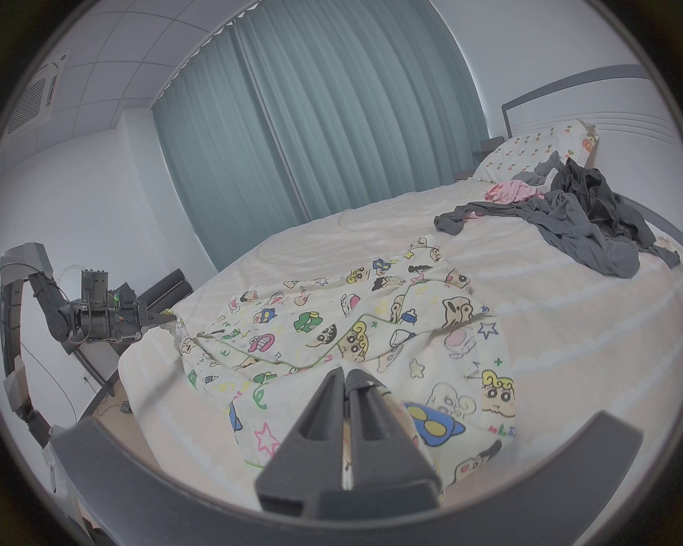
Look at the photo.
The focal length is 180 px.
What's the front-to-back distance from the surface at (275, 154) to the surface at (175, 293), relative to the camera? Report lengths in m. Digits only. 0.27
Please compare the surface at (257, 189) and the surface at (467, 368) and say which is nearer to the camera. surface at (467, 368)
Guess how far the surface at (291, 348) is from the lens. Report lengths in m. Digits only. 0.26
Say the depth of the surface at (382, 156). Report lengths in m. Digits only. 1.29
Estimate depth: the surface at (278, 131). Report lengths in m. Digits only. 1.30
